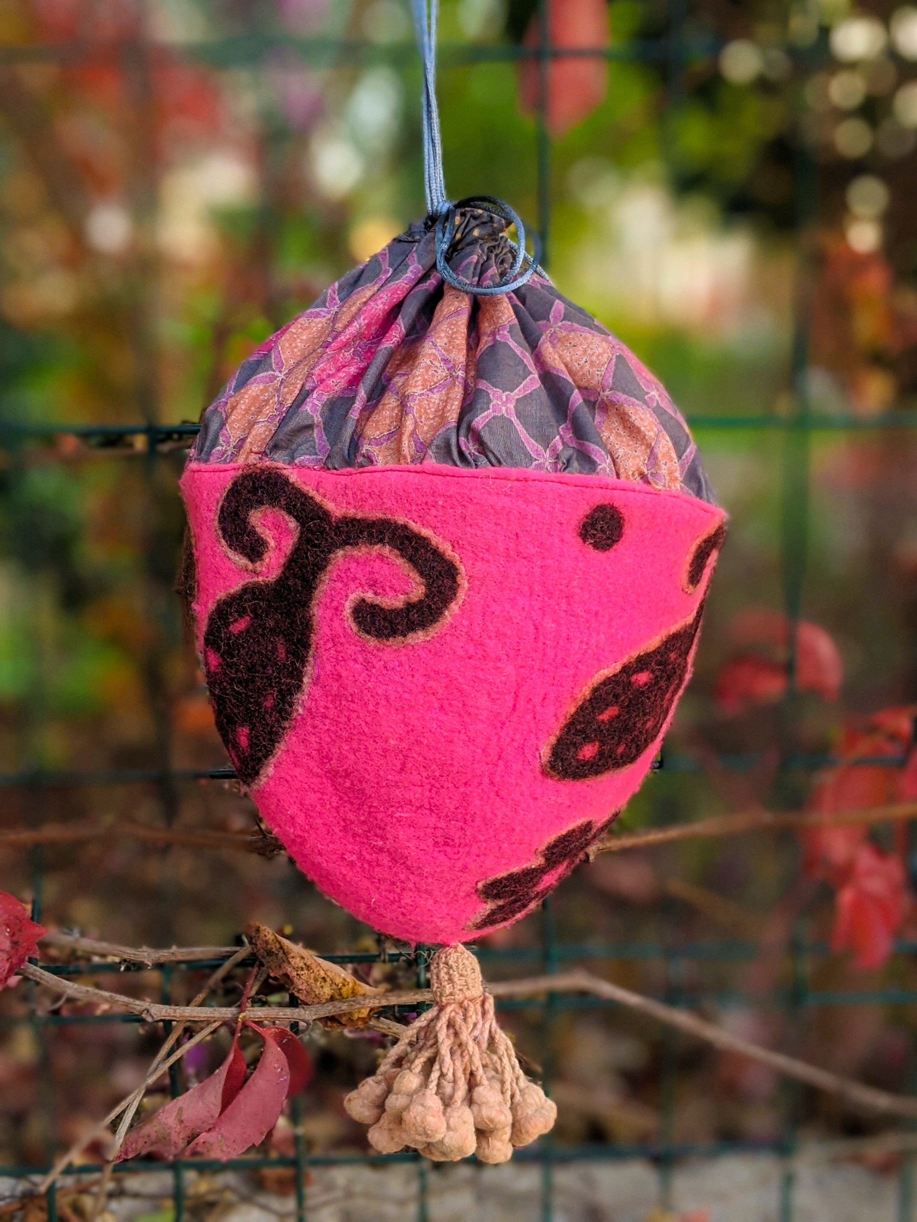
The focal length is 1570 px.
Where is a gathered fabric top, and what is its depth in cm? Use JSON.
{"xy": [451, 375], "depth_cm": 56.2}
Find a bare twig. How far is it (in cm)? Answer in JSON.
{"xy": [147, 1083], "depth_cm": 60.3}
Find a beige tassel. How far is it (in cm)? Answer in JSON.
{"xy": [454, 1078], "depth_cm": 56.7}
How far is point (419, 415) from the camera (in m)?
0.552
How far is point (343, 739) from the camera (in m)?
0.555
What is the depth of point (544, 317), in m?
0.593
